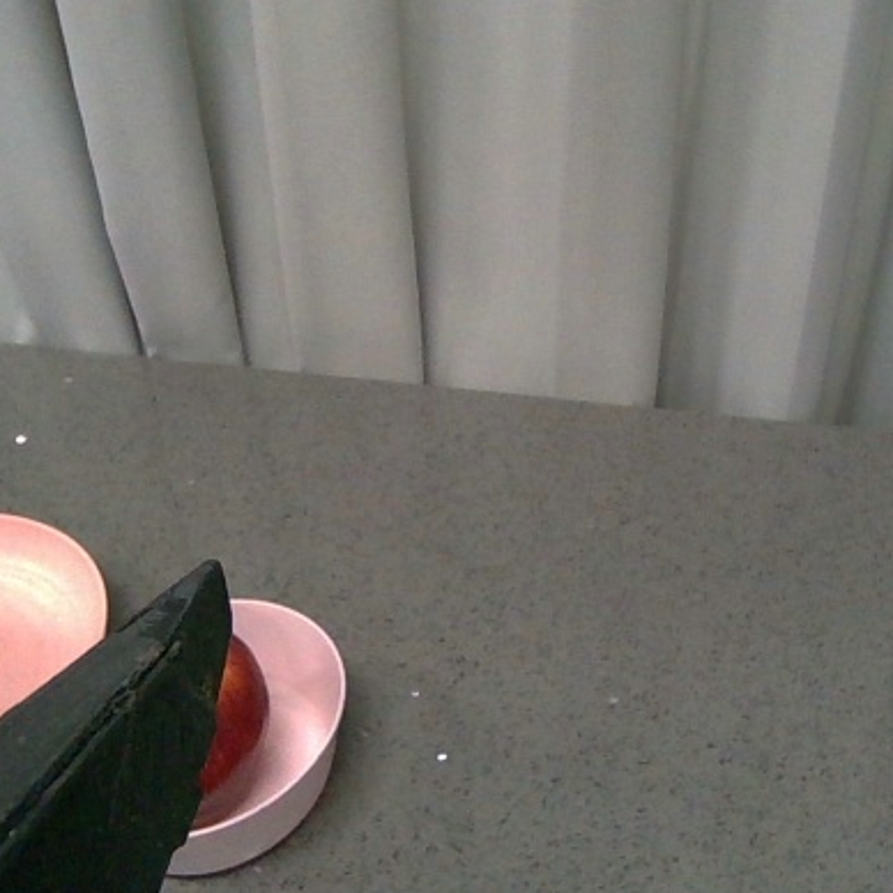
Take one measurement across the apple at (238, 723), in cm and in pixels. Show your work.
Physical size ≈ 5.2 cm
Edge pixels: (226, 781), (253, 657)
Size in pixels = √((253 − 226)² + (781 − 657)²) = 127 px
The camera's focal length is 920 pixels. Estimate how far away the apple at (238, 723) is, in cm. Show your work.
Distance = focal length × physical size ÷ size in pixels = 920 × 5.2 ÷ 127 = 37.7 cm
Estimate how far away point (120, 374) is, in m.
0.718
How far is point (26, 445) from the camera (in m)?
0.634
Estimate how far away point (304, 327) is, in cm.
68.4
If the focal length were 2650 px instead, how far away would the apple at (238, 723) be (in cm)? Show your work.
Distance = focal length × physical size ÷ size in pixels = 2650 × 5.2 ÷ 127 = 108.5 cm
